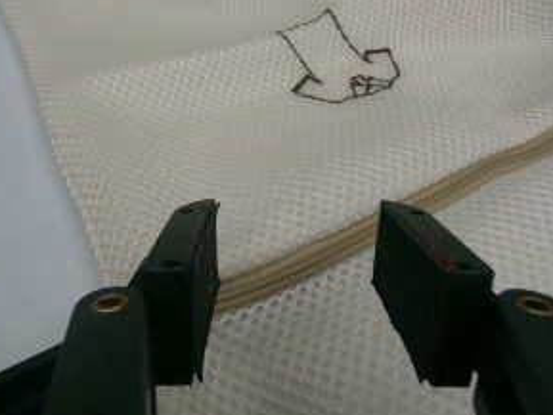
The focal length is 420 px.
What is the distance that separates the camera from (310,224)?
13.4 centimetres

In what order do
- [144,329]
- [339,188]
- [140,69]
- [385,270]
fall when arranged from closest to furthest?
[144,329] → [385,270] → [339,188] → [140,69]

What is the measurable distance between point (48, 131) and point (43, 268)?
2.61 inches

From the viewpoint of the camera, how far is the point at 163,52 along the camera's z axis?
0.727 feet

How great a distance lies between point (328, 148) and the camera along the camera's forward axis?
0.172m

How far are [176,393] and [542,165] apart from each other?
6.46 inches

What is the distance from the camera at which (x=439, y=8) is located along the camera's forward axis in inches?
9.33

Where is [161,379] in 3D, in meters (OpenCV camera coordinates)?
(-0.021, 0.032, 0.076)

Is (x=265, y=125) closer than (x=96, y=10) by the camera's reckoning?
Yes

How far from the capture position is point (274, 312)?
113 millimetres

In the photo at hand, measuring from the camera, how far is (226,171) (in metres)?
0.166

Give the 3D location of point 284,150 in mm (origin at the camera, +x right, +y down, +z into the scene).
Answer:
(3, -24, 174)

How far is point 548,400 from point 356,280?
0.240ft

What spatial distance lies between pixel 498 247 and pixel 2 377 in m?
0.140

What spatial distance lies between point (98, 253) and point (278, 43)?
0.463ft

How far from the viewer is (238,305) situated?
113 millimetres

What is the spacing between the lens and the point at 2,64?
0.682 feet

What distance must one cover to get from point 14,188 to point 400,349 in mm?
151

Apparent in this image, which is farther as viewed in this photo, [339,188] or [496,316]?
[339,188]

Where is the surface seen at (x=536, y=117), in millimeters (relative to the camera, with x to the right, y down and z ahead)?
(115, -40, 189)

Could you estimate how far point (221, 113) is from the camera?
7.44 inches

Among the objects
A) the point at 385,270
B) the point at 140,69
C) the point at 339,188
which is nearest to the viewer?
the point at 385,270

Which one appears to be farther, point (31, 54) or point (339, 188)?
point (31, 54)
